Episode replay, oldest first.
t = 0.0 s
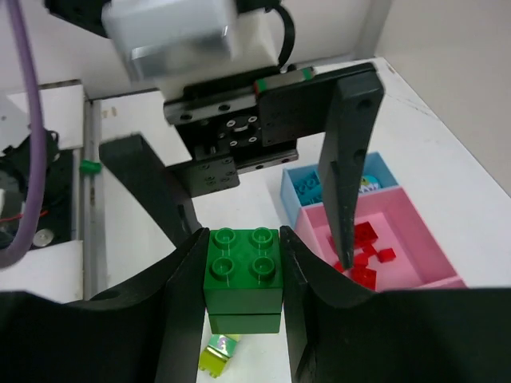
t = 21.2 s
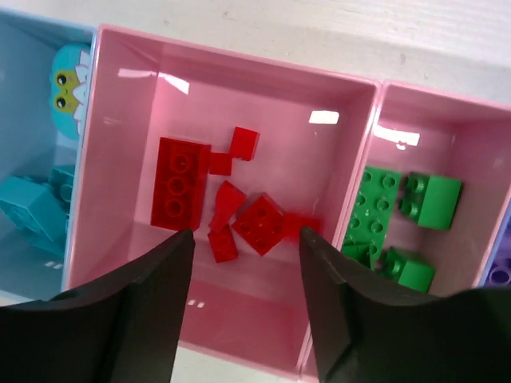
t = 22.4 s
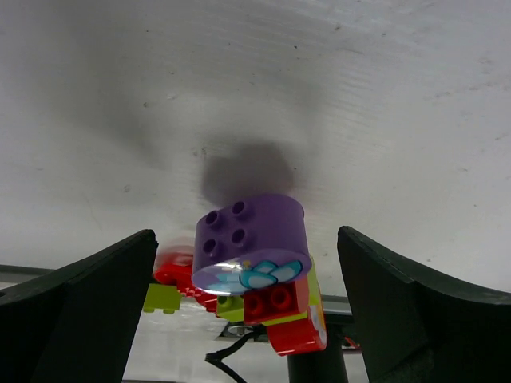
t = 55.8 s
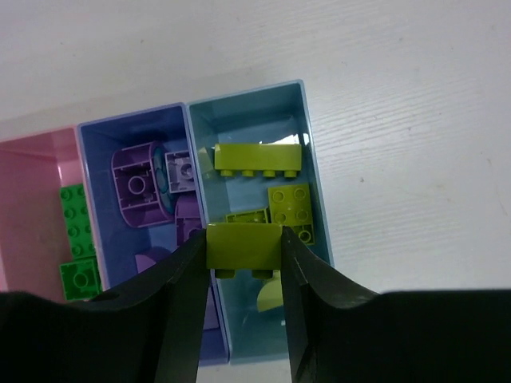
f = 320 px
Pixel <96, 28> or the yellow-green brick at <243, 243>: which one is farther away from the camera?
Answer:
Pixel <96, 28>
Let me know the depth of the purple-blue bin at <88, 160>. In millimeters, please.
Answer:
Roughly 201 mm
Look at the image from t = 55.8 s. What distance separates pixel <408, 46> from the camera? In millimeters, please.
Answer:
Roughly 253 mm
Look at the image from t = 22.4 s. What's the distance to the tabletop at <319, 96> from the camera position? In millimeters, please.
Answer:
Roughly 134 mm
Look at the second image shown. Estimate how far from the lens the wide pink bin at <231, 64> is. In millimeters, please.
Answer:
Roughly 172 mm
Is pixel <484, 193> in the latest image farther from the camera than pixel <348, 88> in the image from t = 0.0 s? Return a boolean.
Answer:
True
